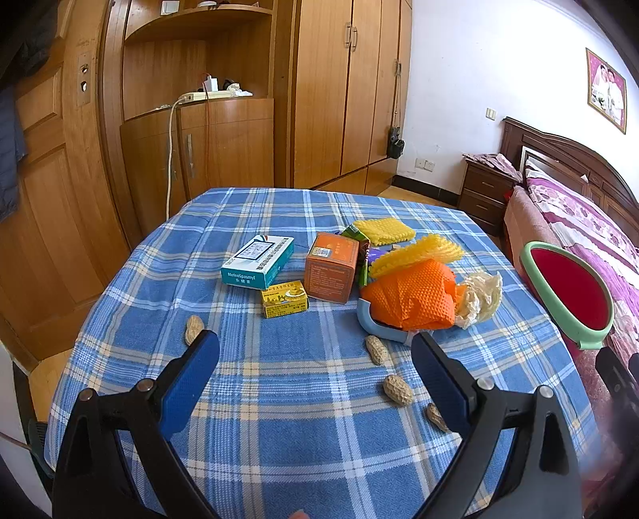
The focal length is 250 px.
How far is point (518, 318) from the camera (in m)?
0.222
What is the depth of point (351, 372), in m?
0.180
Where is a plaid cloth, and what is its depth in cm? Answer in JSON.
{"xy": [294, 424], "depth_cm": 14.3}
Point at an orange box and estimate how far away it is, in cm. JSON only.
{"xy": [331, 260], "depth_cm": 21.3}
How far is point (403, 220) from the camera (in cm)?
40.1
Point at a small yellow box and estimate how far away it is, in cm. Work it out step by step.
Pixel: (284, 298)
Opposite edges: (262, 303), (306, 294)
Size in pixels = sqrt((306 - 262)^2 + (303 - 294)^2) = 45 px
Real size: about 4.0 cm
Distance from the camera = focal length * real size / size in pixels = 250 * 4.0 / 45 = 22.2 cm
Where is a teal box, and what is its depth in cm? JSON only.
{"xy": [254, 267], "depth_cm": 22.5}
